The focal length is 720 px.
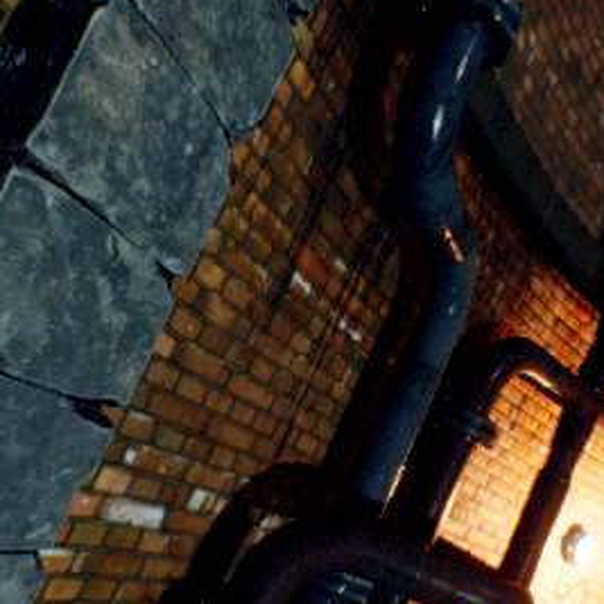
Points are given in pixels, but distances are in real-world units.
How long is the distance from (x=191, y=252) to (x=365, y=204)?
1.31 m

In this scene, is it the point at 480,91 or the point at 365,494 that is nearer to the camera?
the point at 365,494

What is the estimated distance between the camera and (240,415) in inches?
108

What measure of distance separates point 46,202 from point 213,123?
0.56 m

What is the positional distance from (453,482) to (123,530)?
1.85 m

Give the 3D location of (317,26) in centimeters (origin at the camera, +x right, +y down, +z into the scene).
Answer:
(5, -90, 252)

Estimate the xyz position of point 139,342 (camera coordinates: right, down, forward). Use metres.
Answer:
(-0.42, 0.11, 1.87)

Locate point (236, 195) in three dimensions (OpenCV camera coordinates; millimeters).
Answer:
(-214, -331, 2396)

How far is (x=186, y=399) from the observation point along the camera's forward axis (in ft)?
8.06

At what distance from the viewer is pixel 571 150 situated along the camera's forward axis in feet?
14.6

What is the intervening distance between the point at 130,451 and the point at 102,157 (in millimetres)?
1078

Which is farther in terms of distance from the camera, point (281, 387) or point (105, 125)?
point (281, 387)

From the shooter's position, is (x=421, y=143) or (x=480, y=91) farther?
(x=480, y=91)

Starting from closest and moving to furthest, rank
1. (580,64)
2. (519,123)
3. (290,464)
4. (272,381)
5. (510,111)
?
(272,381) → (290,464) → (510,111) → (519,123) → (580,64)

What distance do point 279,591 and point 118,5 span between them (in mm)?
1923

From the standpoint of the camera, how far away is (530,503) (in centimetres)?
422

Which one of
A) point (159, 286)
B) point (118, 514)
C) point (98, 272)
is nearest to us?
point (98, 272)

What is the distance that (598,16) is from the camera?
4.40 meters

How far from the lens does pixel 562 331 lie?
471cm

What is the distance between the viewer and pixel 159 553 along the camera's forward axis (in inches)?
100

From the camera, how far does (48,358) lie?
5.21 feet

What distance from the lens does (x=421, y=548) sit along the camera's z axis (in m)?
2.57

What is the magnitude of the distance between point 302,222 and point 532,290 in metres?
2.20
